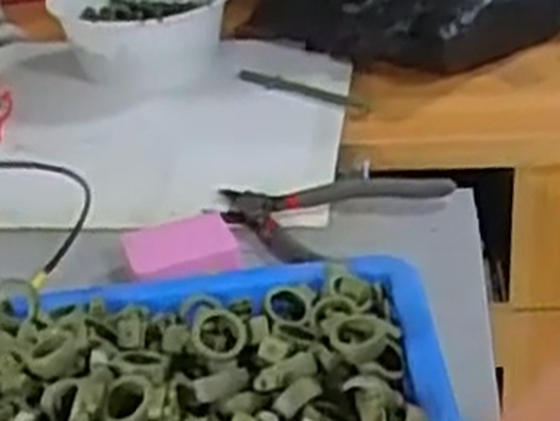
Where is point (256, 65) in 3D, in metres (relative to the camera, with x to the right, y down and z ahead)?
(-0.023, -0.140, 1.055)

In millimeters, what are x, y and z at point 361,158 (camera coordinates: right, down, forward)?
(66, -42, 887)

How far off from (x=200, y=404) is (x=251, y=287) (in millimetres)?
121

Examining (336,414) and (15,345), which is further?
(15,345)

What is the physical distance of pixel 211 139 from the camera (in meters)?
0.90

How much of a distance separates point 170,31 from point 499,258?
14.07 inches

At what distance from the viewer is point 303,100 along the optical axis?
979 millimetres

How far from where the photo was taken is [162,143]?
3.014 feet

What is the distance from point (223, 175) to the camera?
2.984 ft

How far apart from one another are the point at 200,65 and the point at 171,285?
45.4 centimetres

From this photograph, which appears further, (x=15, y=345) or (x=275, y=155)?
(x=275, y=155)

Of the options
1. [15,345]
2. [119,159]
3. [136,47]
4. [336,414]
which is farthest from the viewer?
[136,47]

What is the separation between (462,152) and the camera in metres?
0.89

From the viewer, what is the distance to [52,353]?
1.709 ft

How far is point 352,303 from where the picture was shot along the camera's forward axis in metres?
0.56

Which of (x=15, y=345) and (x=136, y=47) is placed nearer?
(x=15, y=345)

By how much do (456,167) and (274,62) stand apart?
24.6cm

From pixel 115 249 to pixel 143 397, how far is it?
317 mm

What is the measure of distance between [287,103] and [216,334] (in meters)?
0.47

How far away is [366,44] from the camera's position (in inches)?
40.52

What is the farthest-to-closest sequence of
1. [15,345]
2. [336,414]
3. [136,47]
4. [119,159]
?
[136,47] > [119,159] > [15,345] > [336,414]

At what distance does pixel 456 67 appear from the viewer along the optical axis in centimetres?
102.8

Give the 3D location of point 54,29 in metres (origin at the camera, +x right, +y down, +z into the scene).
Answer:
(-0.236, -0.188, 1.136)
